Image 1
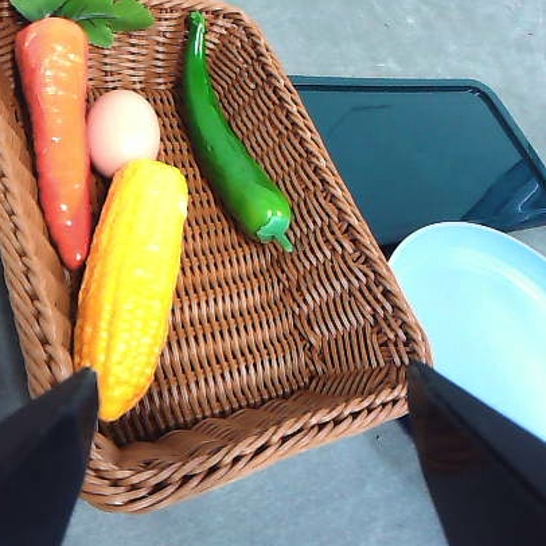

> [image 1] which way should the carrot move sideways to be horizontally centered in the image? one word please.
right
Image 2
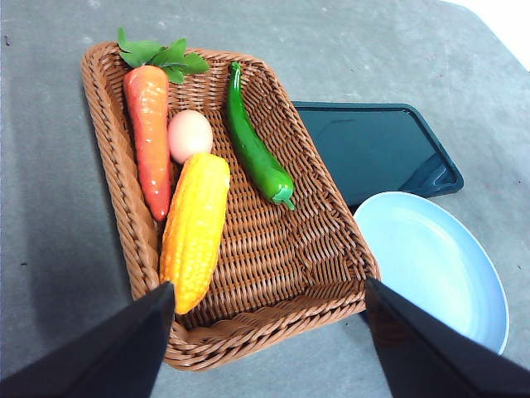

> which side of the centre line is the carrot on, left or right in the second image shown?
left
